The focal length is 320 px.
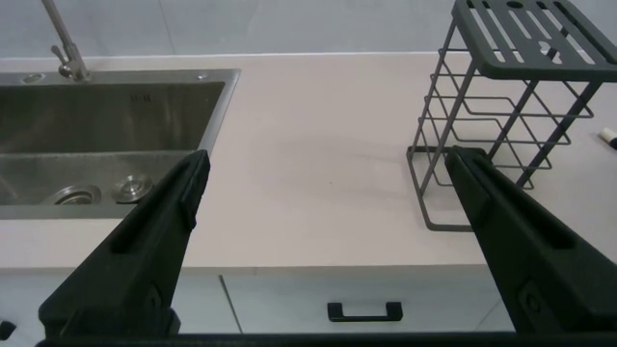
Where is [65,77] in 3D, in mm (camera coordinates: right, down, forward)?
(-503, -206, 645)

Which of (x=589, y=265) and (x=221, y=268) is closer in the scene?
(x=589, y=265)

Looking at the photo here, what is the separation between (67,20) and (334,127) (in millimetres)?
648

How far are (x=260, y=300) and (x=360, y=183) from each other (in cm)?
19.6

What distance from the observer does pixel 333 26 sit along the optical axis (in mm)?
713

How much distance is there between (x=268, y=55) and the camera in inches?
28.89

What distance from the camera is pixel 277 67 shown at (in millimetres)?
682

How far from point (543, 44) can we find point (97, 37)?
82.9cm

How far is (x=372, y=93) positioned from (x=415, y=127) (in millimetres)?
125

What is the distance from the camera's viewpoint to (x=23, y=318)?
1.424 feet

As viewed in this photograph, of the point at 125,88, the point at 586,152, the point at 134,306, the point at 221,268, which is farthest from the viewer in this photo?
the point at 125,88

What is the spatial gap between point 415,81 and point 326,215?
0.404m

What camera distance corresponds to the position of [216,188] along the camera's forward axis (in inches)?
16.02

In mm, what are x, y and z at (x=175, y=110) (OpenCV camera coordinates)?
(-278, -141, 660)

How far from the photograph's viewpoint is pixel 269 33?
713mm

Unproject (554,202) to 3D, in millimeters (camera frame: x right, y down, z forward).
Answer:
(308, 32, 391)

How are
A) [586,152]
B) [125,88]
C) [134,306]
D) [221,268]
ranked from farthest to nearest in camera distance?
[125,88] → [586,152] → [221,268] → [134,306]

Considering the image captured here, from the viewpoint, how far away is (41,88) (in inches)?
24.79

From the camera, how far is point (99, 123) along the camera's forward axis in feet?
2.206

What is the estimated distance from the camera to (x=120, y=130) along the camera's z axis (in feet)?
2.236

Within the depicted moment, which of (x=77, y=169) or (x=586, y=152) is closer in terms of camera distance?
(x=586, y=152)

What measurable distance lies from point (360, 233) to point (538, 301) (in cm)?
28.1

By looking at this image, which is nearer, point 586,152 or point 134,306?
point 134,306
